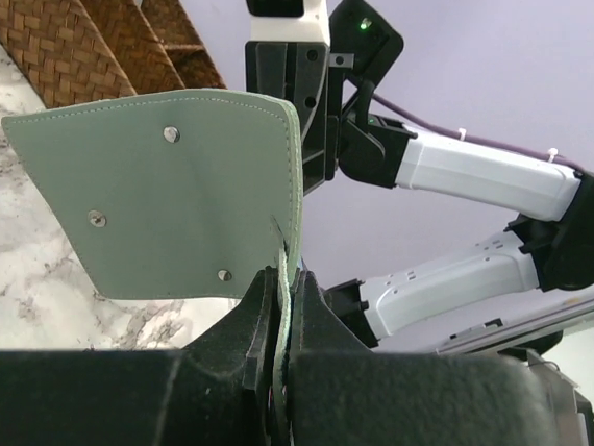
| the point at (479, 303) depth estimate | 32 inches. |
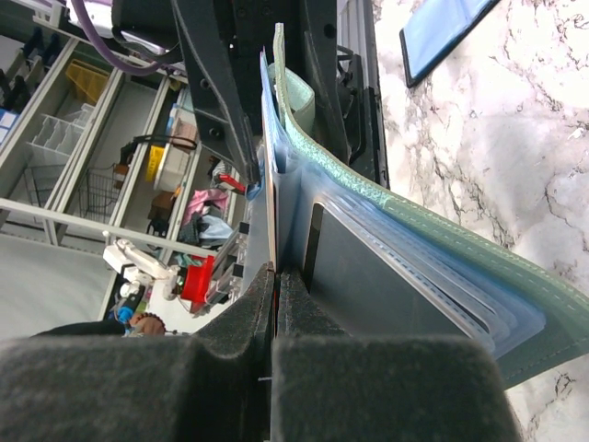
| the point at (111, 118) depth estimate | 95 inches. |
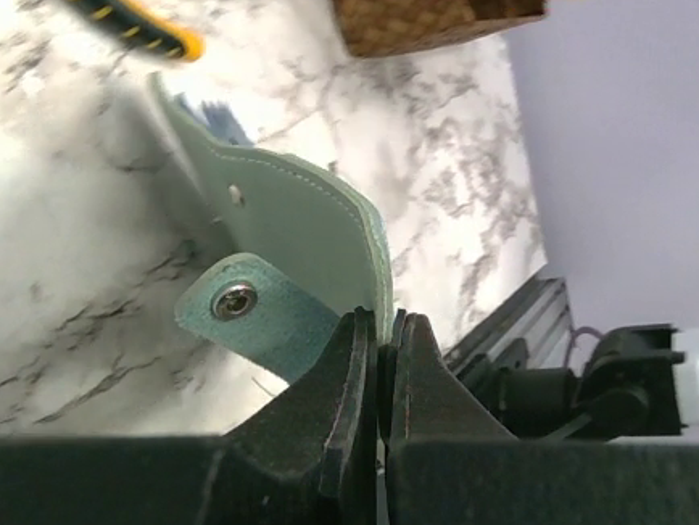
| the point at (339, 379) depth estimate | 4 inches. |
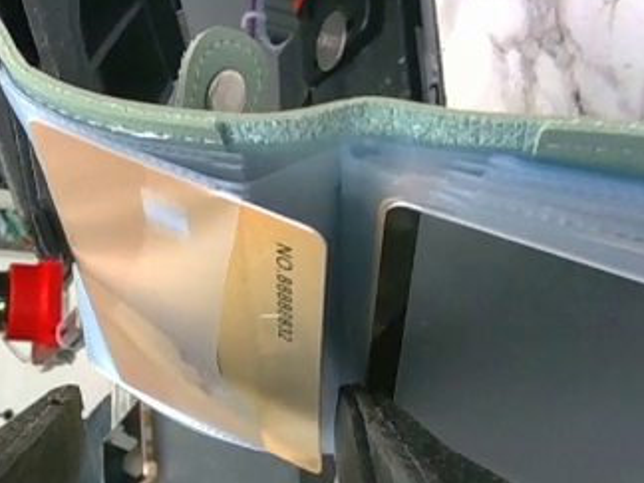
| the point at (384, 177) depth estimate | 4 inches. |
